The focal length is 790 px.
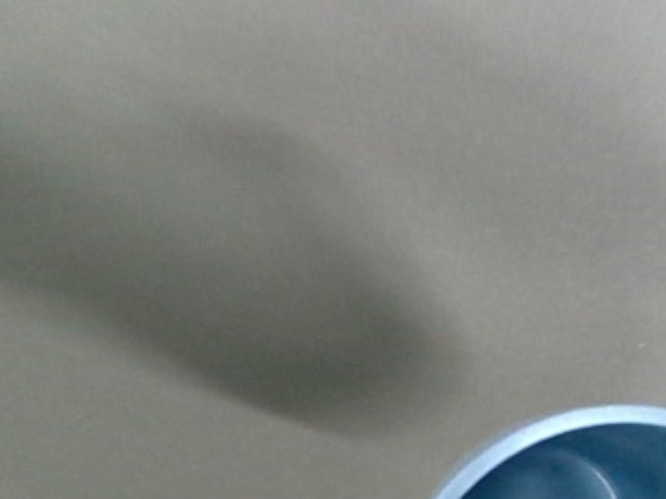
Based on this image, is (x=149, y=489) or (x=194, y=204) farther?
(x=149, y=489)

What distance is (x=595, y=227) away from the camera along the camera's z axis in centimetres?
24.8

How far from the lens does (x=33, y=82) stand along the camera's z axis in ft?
0.75

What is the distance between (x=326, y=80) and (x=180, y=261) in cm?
7.3

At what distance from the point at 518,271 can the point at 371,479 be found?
0.331ft

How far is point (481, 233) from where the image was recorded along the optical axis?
0.25 m

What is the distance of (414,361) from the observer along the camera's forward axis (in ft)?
0.89

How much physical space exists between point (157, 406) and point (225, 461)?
0.03 m

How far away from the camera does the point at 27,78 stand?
22.9 centimetres

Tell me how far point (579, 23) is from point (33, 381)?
0.673ft

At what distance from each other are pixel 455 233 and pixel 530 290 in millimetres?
34

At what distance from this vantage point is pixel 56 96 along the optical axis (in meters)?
0.23

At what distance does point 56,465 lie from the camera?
0.949 ft

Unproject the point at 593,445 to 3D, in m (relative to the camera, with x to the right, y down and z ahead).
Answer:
(0.067, 0.051, 0.195)

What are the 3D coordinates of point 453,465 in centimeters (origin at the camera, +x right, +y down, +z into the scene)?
(4.6, 8.2, 29.4)

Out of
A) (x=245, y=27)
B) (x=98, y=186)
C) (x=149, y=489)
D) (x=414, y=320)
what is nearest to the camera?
(x=245, y=27)

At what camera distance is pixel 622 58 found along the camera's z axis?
0.22 m

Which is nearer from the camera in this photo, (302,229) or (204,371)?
(302,229)

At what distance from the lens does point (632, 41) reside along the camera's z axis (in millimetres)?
222

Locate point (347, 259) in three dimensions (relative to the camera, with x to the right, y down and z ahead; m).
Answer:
(0.005, 0.003, 0.253)

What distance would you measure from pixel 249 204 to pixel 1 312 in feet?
0.28

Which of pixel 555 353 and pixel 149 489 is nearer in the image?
pixel 555 353

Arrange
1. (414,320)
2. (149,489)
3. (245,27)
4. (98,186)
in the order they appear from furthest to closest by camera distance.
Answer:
(149,489) → (414,320) → (98,186) → (245,27)
